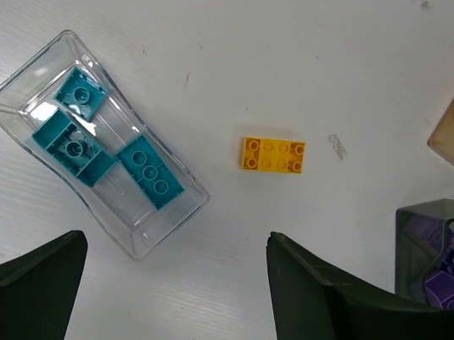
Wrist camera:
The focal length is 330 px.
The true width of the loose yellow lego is 0.03 m.
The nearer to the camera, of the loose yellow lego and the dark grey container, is the loose yellow lego.
